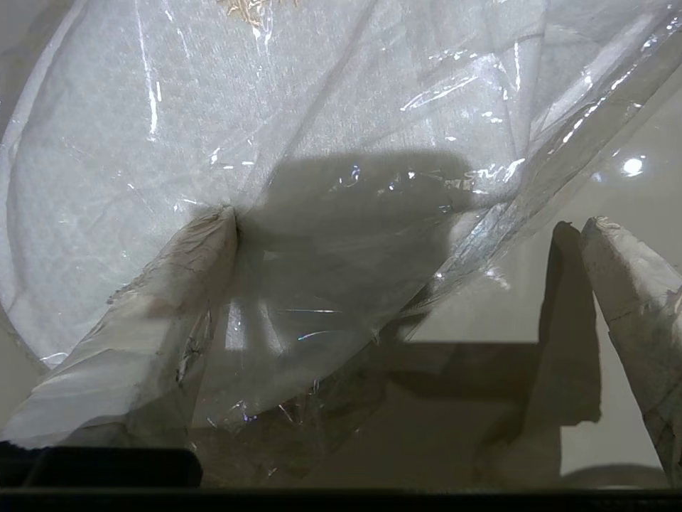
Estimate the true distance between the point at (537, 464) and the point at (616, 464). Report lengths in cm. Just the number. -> 5.1
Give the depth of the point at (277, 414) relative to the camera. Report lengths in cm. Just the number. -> 29.2
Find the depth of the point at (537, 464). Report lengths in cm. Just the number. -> 30.1
